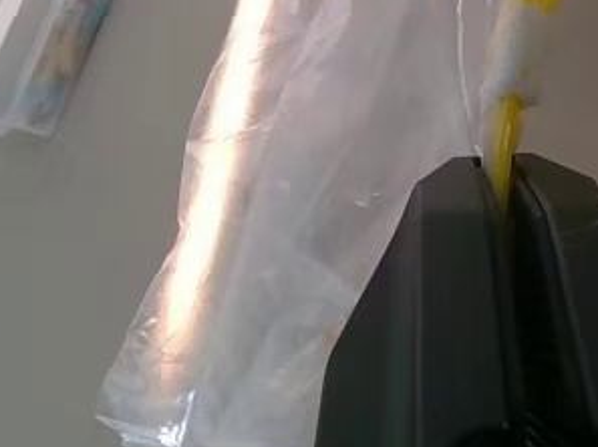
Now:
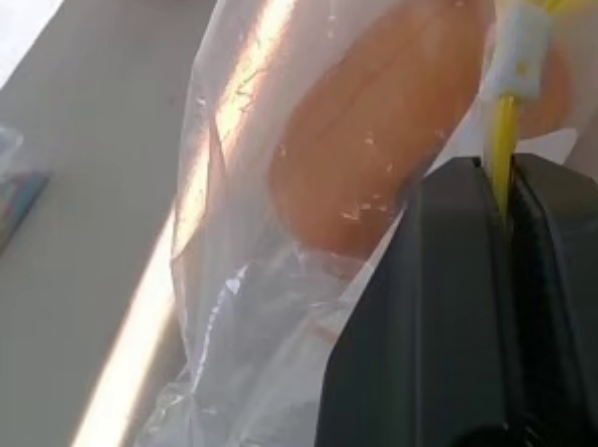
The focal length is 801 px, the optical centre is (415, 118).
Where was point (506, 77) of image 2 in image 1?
moved
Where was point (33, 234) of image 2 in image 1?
[109, 45]
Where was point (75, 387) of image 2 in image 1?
[180, 142]
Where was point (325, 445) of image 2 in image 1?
on the gripper
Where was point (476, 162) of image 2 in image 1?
on the gripper
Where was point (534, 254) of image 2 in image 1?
on the gripper
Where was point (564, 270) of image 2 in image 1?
on the gripper
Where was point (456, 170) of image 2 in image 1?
on the gripper
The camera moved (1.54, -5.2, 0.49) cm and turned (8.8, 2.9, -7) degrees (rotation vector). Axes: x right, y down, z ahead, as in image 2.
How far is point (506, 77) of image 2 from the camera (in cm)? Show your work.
In image 1: it moved, so can't triangulate
Estimated depth ≈ 9.5 cm
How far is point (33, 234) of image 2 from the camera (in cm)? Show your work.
In image 1: (109, 45)
Lens distortion: small
Without the rotation = (109, 45) rotated by (-8.8, -2.9, 7) degrees = (67, 128)
Shift in y = 128 − 234 = -106 px
Pixels from centre = 128 − 118 = 10 px
Depth = (focal length × move down − pixels from centre × move ahead) ÷ shift = (801 × (-5.2) − 10 × 0.49) ÷ (-106) = (-4165.2 − 4.9) ÷ (-106) = -4170.1 ÷ (-106) = 39.3 cm
